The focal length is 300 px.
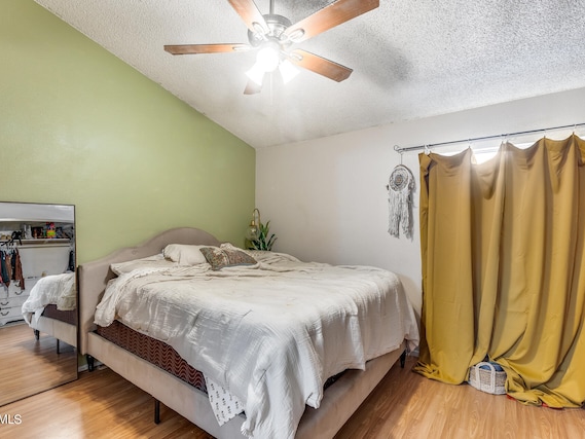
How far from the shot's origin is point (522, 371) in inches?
91.7

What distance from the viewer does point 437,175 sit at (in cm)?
271

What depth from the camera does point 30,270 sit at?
2.12 meters

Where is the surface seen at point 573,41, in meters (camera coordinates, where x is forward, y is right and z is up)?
(1.93, 1.70, 1.08)

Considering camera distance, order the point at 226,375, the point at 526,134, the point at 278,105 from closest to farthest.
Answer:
1. the point at 226,375
2. the point at 526,134
3. the point at 278,105

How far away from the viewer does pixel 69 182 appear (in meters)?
2.37

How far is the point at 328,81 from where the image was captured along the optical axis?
2623mm

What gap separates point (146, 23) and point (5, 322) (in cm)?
238

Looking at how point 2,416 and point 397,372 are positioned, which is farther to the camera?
point 397,372

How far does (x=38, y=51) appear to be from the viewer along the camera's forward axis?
2203 millimetres

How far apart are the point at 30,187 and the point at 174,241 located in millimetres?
1274

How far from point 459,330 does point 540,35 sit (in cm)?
211

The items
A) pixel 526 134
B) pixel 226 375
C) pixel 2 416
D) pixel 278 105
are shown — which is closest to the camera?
pixel 226 375

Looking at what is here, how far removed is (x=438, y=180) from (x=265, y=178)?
2.19 metres

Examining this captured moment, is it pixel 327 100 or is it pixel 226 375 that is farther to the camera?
pixel 327 100

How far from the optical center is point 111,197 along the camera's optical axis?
2.66 meters

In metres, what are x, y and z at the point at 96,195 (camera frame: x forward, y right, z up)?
(2.55, -1.71, 0.21)

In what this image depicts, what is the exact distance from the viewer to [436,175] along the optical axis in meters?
2.72

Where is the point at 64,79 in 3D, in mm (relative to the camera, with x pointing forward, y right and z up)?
(2344, -1836, 1123)

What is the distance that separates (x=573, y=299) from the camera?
2.25 metres

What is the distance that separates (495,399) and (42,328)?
3413 mm

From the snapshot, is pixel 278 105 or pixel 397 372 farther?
pixel 278 105

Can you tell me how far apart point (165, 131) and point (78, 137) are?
84 centimetres
